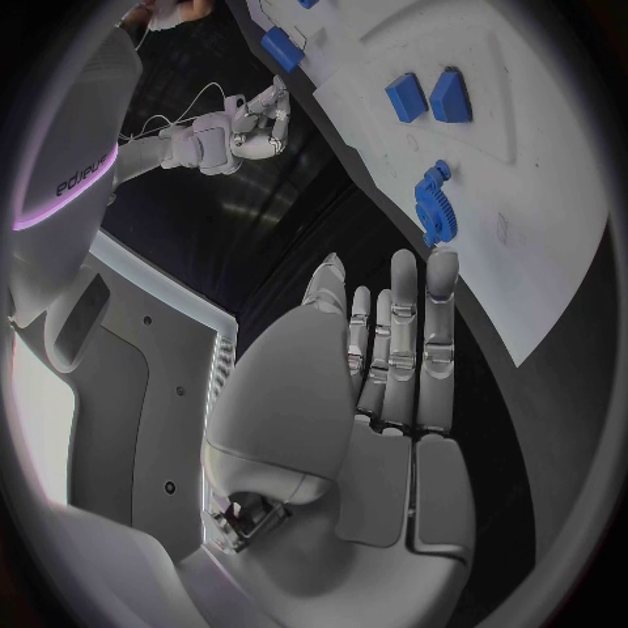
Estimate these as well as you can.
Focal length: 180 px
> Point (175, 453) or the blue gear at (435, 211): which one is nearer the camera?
The blue gear at (435, 211), by the look of it.
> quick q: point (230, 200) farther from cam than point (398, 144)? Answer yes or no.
yes
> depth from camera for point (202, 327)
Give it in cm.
Around 128.0 cm.
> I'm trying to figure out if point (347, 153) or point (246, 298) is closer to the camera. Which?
It looks like point (347, 153) is nearer.
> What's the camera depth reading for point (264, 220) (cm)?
That's 119.4 cm.
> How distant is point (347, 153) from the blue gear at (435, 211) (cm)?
The distance is about 38.3 cm.
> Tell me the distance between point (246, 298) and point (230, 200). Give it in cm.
I get 75.3 cm.
